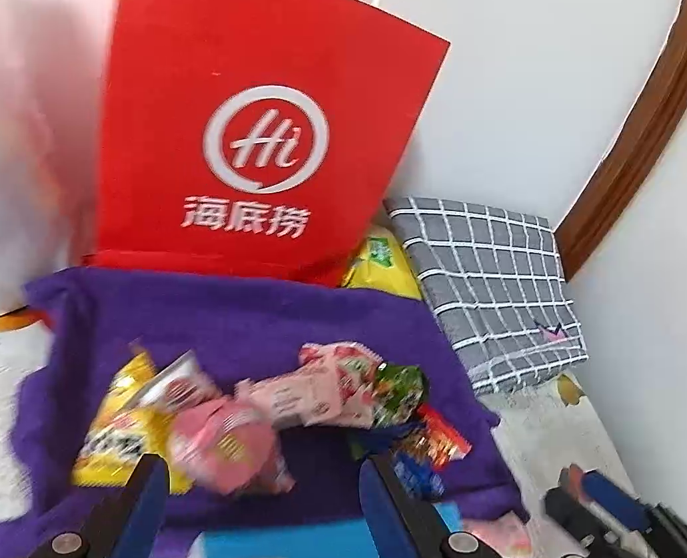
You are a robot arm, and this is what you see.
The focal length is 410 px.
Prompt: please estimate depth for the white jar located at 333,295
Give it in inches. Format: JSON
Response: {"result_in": null}

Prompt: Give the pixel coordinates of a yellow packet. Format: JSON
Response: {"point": [118, 428]}

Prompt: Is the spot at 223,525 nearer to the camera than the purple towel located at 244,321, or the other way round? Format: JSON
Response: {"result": "spot at 223,525"}

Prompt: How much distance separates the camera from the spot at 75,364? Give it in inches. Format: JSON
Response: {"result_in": 8.8}

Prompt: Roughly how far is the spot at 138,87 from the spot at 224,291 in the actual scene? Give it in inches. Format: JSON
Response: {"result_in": 7.0}

